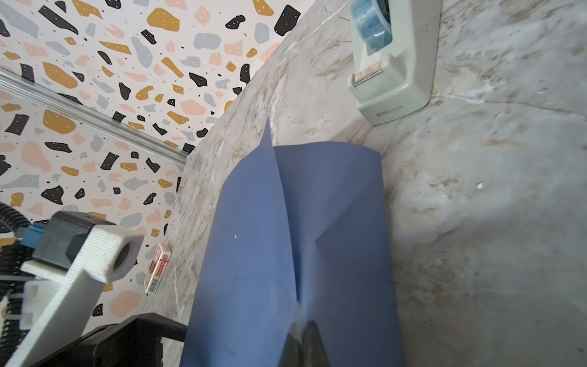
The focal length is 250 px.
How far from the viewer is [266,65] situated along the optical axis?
0.510 m

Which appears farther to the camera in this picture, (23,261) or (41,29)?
(41,29)

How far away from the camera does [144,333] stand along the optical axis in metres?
0.211

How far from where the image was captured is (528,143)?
12.5cm

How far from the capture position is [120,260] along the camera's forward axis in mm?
172

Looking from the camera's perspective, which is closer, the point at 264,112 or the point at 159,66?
the point at 264,112

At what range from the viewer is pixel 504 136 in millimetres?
134

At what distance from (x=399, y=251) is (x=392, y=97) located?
10.2 cm

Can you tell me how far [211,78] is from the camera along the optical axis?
2.019ft

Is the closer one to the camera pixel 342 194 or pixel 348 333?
pixel 348 333

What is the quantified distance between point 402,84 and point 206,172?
1.599 feet

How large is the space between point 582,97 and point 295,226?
0.148 metres

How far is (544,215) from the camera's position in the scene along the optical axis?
0.361ft

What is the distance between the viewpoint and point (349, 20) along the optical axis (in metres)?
0.316

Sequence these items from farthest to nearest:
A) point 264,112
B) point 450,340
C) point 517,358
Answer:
point 264,112 > point 450,340 > point 517,358

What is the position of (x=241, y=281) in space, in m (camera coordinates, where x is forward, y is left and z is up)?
(0.139, 0.028, -0.051)

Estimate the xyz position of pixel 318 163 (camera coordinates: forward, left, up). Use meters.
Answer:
(0.147, -0.015, 0.011)

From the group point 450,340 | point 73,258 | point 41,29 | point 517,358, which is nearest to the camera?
point 517,358

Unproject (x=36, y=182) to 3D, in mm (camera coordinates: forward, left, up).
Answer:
(611, 594, 1)

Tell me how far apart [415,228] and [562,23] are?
0.425ft

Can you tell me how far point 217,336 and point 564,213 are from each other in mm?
179

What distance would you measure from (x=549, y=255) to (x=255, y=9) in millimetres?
544

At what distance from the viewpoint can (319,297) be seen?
0.108 metres
